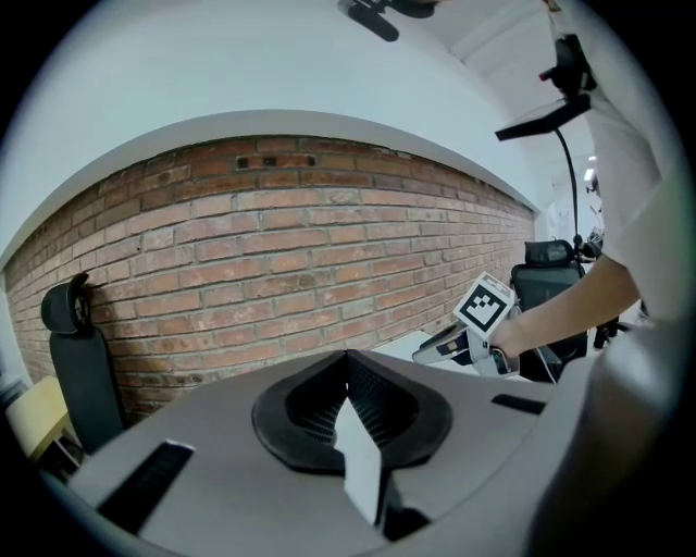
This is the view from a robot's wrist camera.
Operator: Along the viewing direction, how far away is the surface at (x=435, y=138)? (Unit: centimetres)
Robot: 42.3 centimetres.
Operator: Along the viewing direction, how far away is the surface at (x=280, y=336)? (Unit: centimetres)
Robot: Somewhere near 43.0 centimetres.
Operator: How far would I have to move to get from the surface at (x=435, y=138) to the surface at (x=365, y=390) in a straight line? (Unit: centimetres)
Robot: 69.8 centimetres
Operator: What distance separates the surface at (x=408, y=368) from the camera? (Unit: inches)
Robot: The surface at (x=408, y=368) sits about 3.3 inches away.
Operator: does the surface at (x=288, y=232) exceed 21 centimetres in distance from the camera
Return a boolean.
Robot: True
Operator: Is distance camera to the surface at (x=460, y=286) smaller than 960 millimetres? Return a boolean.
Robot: True
